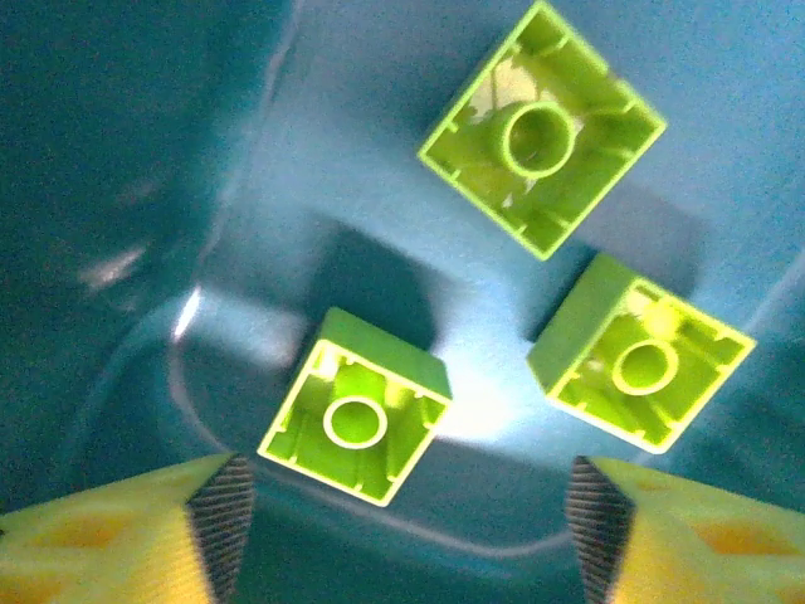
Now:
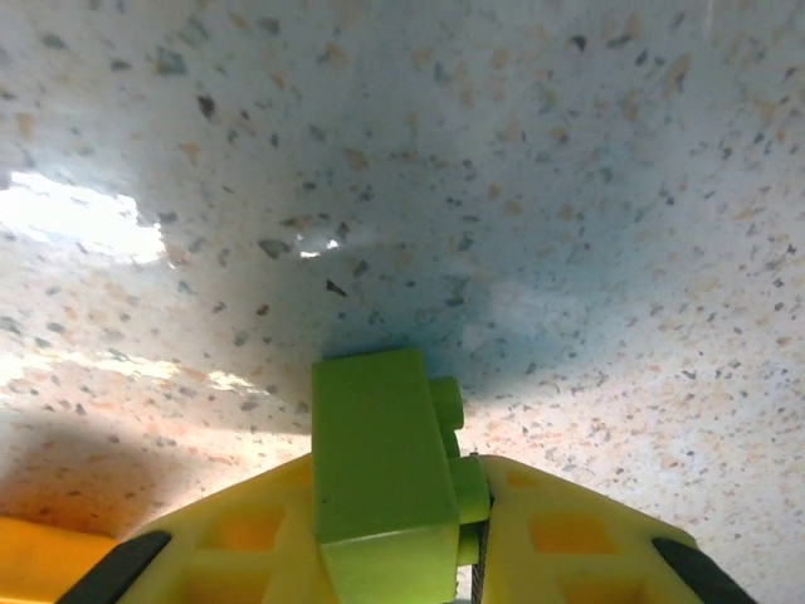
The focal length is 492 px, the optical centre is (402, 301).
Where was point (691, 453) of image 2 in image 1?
out of view
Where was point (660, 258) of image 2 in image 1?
out of view
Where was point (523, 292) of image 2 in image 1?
out of view
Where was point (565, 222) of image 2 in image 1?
out of view
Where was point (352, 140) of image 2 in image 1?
out of view
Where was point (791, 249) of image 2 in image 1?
out of view
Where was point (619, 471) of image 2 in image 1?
out of view
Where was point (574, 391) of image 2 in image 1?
out of view
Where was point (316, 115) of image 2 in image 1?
out of view
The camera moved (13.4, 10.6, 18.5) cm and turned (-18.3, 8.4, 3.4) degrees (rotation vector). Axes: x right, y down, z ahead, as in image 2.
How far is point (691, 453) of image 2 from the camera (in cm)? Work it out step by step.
Match in image 1: out of view, so can't triangulate
Estimated depth ≈ 13.5 cm
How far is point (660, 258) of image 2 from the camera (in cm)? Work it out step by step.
Match in image 1: out of view, so can't triangulate
Estimated depth ≈ 8.8 cm
